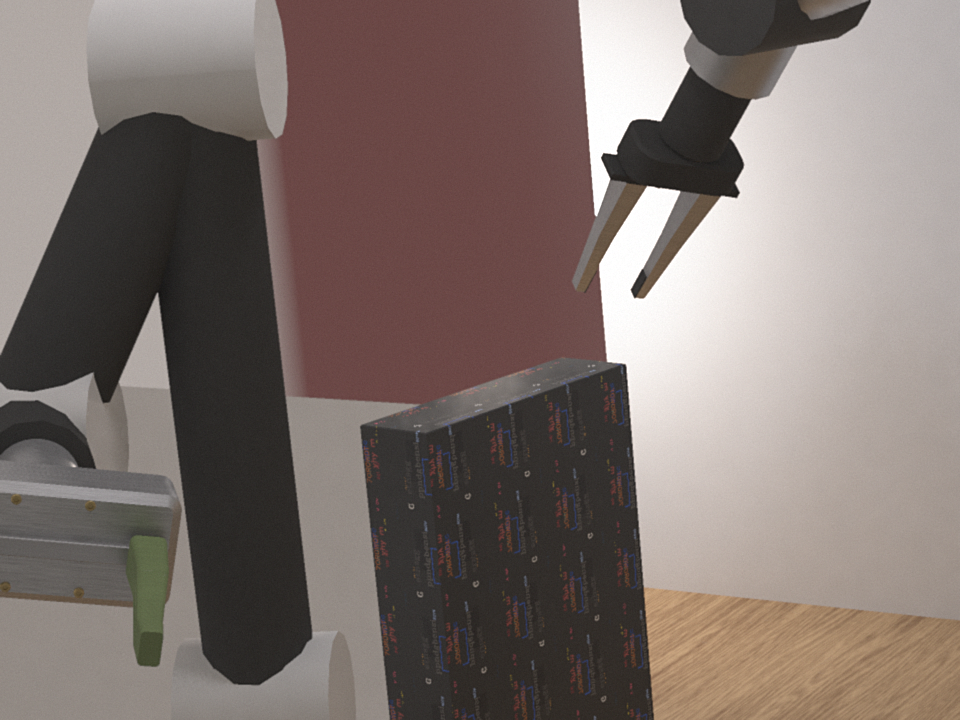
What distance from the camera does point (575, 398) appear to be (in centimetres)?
158.9

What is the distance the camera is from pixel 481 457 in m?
1.52

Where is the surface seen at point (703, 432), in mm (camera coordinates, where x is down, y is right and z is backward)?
(60, 185, -2065)

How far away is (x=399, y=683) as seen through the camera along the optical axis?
5.082 feet

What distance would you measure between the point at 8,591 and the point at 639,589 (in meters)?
0.60

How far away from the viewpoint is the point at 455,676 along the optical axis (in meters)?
1.52

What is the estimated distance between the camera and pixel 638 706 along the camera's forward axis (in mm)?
1663

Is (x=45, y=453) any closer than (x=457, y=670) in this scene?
Yes

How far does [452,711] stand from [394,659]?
52 millimetres

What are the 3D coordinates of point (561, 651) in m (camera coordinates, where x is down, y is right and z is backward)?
(0.187, 0.052, -1.597)

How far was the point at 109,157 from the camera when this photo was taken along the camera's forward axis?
128.8cm

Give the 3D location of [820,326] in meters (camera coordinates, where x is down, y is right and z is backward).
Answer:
(-0.027, 0.271, -1.984)

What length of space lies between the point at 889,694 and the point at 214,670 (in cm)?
64.5

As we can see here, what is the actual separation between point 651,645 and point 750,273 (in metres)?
0.31

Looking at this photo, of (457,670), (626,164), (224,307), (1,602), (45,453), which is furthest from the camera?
(1,602)

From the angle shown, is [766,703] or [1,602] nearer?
[766,703]

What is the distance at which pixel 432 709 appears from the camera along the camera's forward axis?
1.53m

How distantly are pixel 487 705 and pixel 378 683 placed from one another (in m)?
3.20

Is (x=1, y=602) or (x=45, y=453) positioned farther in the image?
(x=1, y=602)

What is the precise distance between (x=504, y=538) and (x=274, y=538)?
0.24 metres

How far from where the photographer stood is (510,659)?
1.56 metres

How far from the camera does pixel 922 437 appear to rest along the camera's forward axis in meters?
1.96

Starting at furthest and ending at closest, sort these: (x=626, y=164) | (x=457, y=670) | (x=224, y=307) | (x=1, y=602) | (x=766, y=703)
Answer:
(x=1, y=602) > (x=766, y=703) > (x=626, y=164) > (x=457, y=670) > (x=224, y=307)
